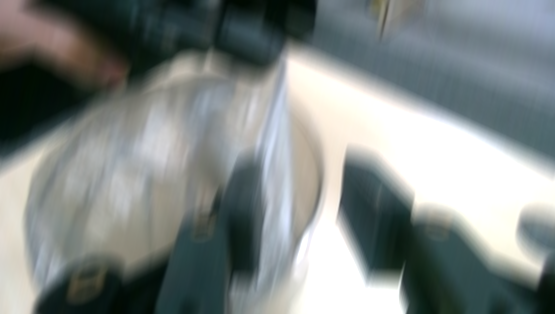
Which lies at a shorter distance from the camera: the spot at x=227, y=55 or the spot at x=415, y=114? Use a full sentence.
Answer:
Out of the spot at x=227, y=55 and the spot at x=415, y=114, closest to the camera is the spot at x=227, y=55.
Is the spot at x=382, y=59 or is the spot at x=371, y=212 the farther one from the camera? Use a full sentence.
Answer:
Depth comparison of the spot at x=382, y=59 and the spot at x=371, y=212: the farther is the spot at x=382, y=59.
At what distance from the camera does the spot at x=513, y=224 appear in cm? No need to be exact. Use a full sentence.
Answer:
The distance from the camera to the spot at x=513, y=224 is 28 centimeters.
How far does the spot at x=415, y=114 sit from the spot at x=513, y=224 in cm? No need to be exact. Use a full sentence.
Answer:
In the real scene, the spot at x=513, y=224 and the spot at x=415, y=114 are separated by 17 centimeters, point to point.
